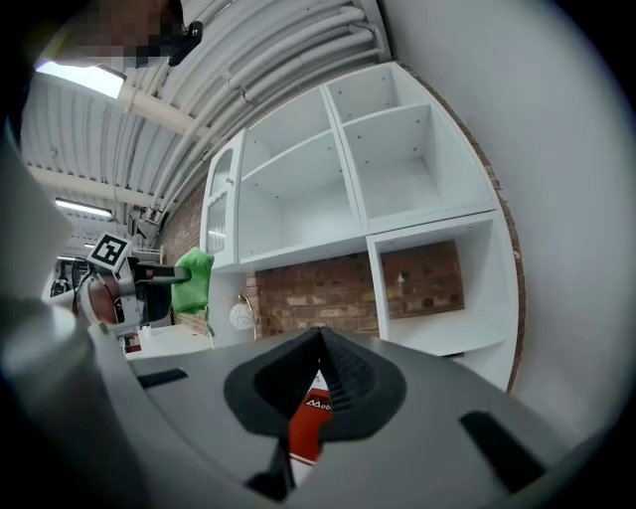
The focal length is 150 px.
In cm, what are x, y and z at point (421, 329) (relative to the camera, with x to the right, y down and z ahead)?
(26.5, 19.8, 32.4)

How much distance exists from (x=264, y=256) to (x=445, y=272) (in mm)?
617

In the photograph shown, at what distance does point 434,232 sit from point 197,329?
6.770 ft

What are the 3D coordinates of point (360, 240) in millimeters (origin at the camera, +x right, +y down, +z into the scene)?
(91, -31, 335)

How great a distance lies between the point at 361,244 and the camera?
382 millimetres

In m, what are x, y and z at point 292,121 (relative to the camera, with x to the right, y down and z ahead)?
(-0.128, -0.611, 0.557)

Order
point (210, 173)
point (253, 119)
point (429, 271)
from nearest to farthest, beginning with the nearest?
point (429, 271) < point (210, 173) < point (253, 119)

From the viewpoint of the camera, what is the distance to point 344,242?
1.096 feet

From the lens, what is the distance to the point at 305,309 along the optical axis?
0.693m

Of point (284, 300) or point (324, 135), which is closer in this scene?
point (324, 135)

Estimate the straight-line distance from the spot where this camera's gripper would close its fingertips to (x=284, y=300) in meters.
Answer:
0.697

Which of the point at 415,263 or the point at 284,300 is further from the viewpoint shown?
the point at 284,300

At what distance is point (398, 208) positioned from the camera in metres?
0.489

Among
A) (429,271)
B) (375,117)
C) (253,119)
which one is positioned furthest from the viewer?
(253,119)

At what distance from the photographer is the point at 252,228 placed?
1.795 feet

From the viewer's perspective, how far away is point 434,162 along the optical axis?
372 mm

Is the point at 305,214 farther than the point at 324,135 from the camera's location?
Yes

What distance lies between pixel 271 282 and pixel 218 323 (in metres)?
0.342

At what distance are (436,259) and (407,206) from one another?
0.223 metres

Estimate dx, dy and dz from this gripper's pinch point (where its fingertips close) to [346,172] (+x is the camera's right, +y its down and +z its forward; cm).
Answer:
(6.8, -24.5, 22.0)

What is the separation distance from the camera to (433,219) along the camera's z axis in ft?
0.787

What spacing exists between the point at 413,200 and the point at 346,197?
0.255m

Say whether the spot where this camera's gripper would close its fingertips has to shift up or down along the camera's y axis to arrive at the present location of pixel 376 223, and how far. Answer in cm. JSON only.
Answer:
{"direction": "up", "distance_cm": 11.4}

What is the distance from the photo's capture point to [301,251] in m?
0.378

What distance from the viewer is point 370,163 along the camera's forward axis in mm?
500

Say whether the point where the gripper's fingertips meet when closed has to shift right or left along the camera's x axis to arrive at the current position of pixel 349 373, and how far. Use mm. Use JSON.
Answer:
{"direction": "right", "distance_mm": 23}

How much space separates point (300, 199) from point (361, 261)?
39.3cm
